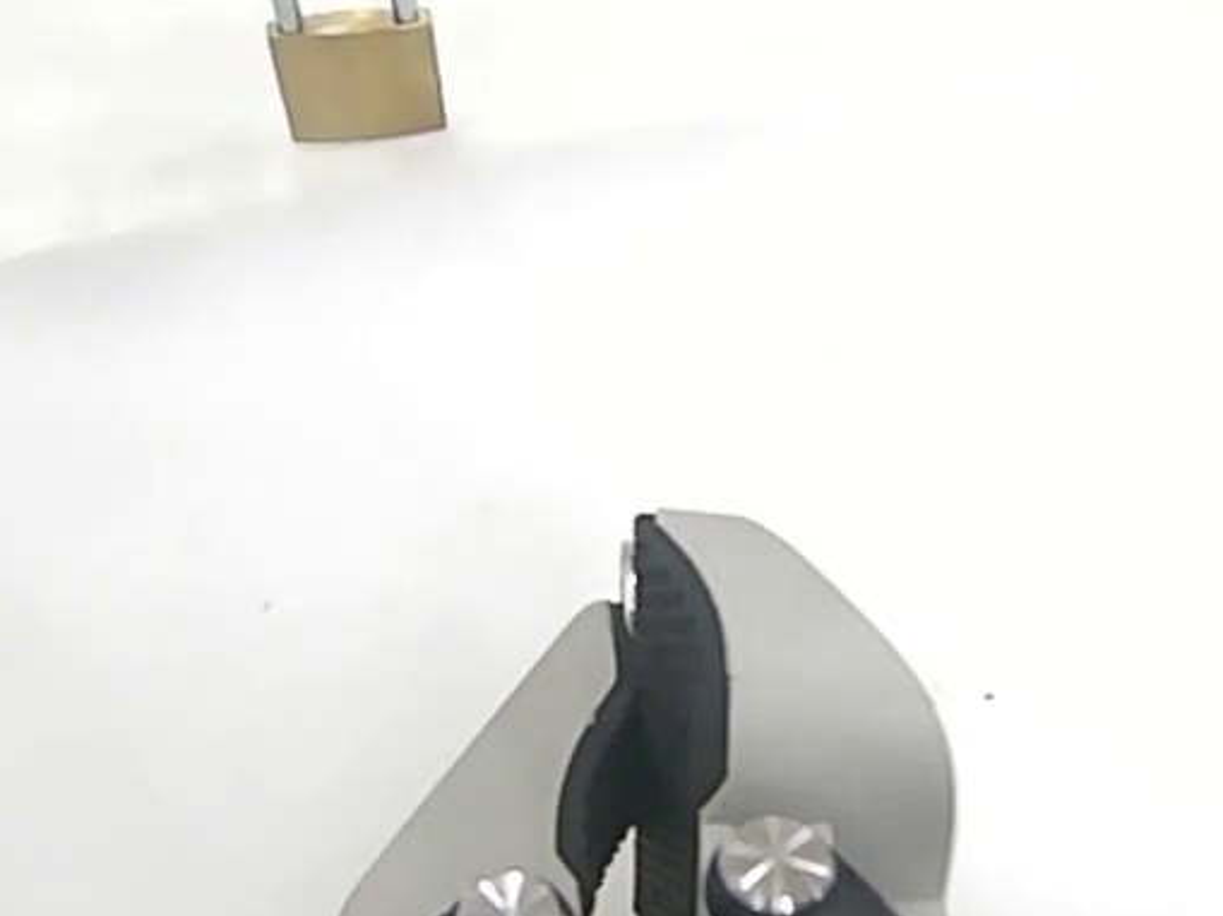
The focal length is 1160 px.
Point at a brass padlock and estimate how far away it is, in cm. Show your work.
Pixel: (352, 73)
Edge pixels: (271, 37), (423, 13)
Size in pixels = √((423 - 271)² + (37 - 13)²) = 154 px
Physical size ≈ 4.2 cm
Distance from the camera = focal length · physical size / size in pixels = 1160 · 4.2 / 154 = 31.6 cm
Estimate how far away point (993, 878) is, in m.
0.20
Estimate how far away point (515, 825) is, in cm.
10.2
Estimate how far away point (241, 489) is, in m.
0.25
